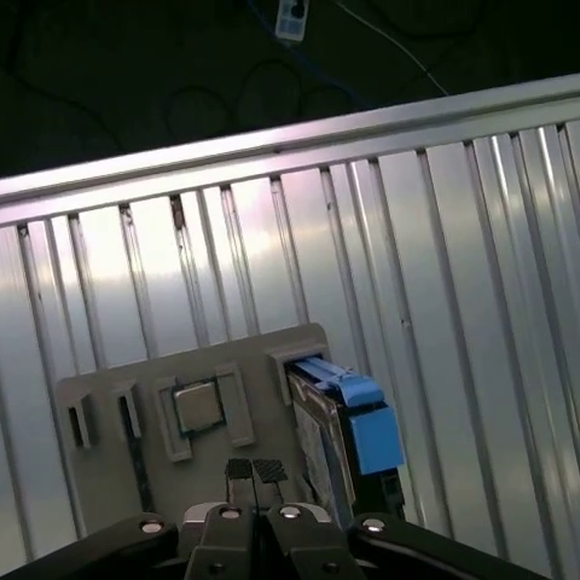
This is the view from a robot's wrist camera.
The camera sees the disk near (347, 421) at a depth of twenty-one centimetres.
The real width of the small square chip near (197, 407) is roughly three centimetres.
